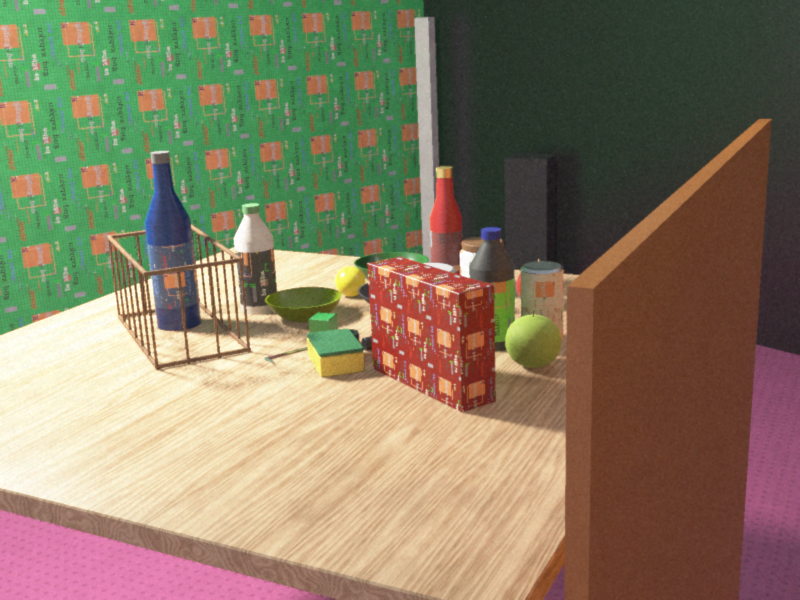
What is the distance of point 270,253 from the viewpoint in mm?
1692

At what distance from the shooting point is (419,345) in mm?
1299

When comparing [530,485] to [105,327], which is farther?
[105,327]

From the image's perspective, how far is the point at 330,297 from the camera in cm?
170.7

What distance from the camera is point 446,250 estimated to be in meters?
1.766

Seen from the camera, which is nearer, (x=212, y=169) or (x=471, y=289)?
(x=471, y=289)

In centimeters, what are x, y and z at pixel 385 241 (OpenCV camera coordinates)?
(-7.6, -30.5, 497.5)

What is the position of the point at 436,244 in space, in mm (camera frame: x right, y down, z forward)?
(68, -103, 1770)

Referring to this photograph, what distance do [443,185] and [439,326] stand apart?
554mm

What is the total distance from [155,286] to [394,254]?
1.682ft

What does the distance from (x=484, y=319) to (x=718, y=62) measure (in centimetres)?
280.3

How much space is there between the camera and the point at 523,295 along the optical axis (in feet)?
4.833

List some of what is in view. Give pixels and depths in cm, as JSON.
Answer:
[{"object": "block", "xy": [323, 322], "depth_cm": 154.3}]

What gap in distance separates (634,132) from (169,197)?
9.267ft

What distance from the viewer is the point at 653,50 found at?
3.846 meters

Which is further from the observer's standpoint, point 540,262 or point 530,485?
point 540,262

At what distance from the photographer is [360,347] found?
1399mm

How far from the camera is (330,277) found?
193.1 cm
